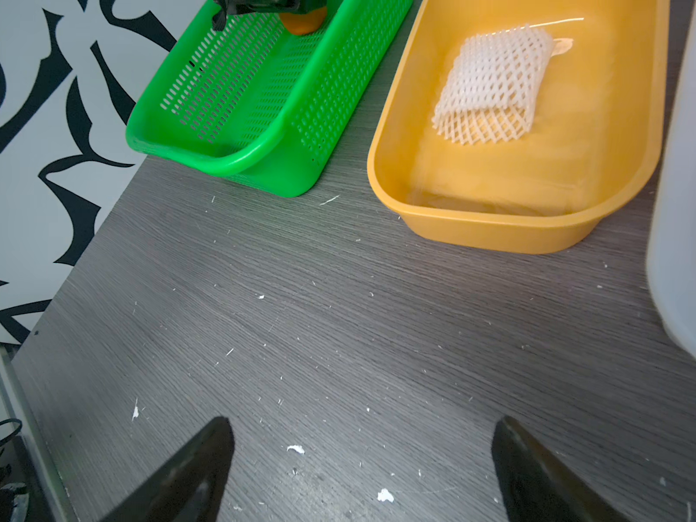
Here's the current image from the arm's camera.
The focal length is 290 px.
- Distance from the jaw tips to the yellow plastic tub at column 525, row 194 along the approach axis (cm)? Roughly is fine. Answer in a sentence.
- Depth-wise, along the approach, the yellow plastic tub lies in front of the fingers by 16 cm.
- Which way in the onboard image, up or down, gets the tool pointing at the yellow plastic tub? Answer in a sentence.
- From the wrist cam's viewpoint, getting the tool on the yellow plastic tub means going up.
- In which direction and by how much should the end effector translate sideways to align with the yellow plastic tub (cm)? Roughly is fine. Answer in a sentence.
- The arm's lateral step to align the jaws with the yellow plastic tub is 12 cm right.
